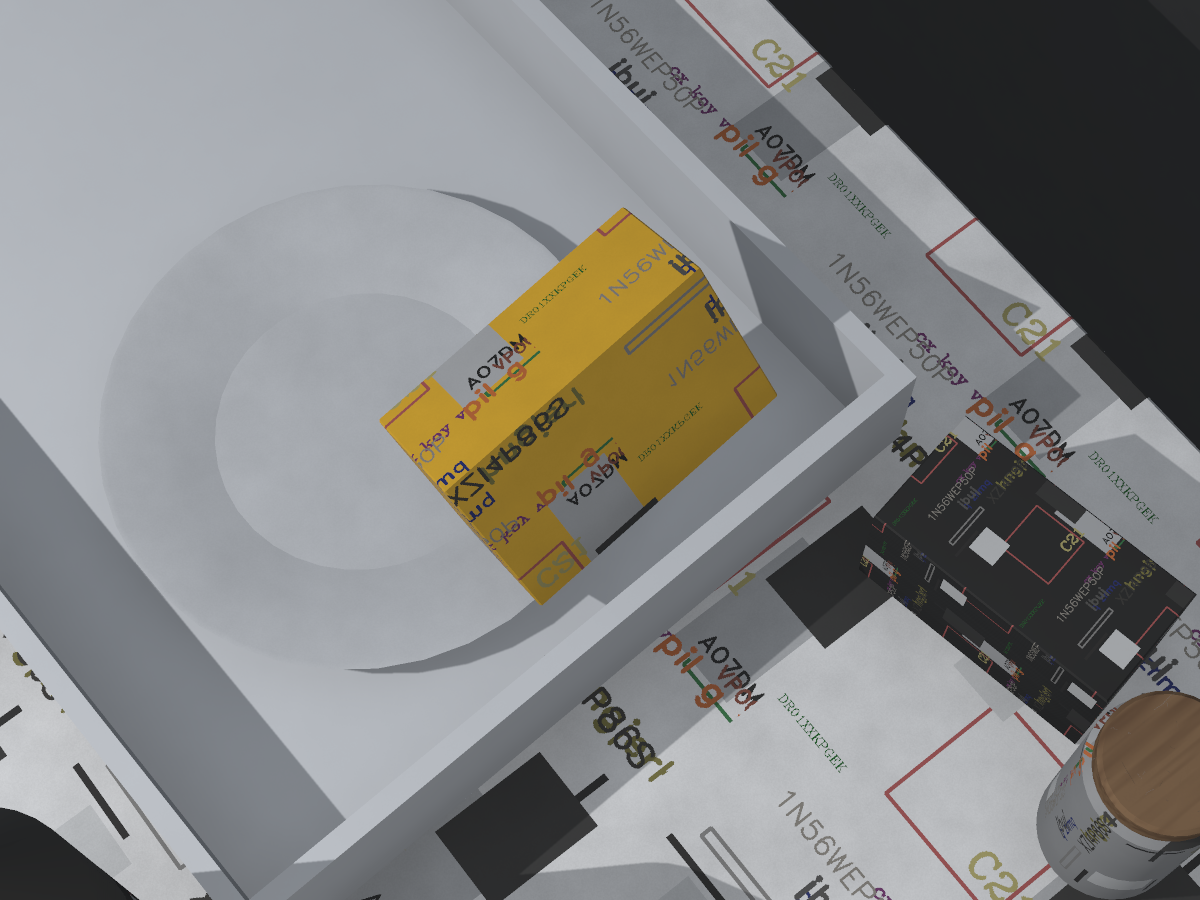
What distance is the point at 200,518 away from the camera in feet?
3.514

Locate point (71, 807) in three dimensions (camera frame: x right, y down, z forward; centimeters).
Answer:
(-25.1, 17.0, 103.2)

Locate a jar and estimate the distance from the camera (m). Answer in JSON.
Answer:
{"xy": [1127, 798], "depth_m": 0.884}

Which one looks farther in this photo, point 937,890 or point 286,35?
point 286,35

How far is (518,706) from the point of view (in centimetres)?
96.9

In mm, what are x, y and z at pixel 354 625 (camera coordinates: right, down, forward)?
(-118, 85, 1045)

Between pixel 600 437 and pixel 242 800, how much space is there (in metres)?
0.245

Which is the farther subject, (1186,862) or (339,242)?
(339,242)

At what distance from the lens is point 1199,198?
1.629 m

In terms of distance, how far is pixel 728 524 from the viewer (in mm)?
999

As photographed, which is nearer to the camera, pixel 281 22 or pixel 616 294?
pixel 616 294

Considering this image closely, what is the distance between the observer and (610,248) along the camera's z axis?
0.999 meters

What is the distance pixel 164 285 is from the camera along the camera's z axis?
110.8 cm

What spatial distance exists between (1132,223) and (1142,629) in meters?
0.827

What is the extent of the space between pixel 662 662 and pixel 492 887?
135 mm

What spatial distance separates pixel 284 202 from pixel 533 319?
0.198m

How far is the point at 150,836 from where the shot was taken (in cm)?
102.6

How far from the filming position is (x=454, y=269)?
1118 millimetres
